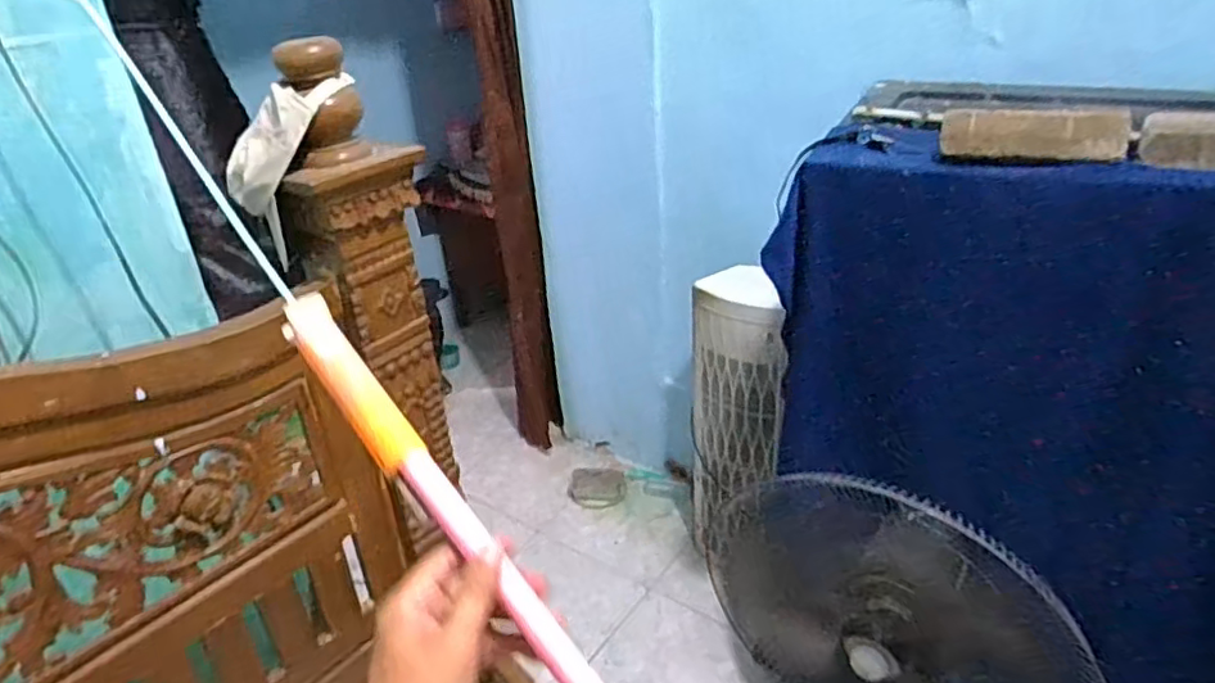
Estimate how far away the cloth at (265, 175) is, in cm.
93.1
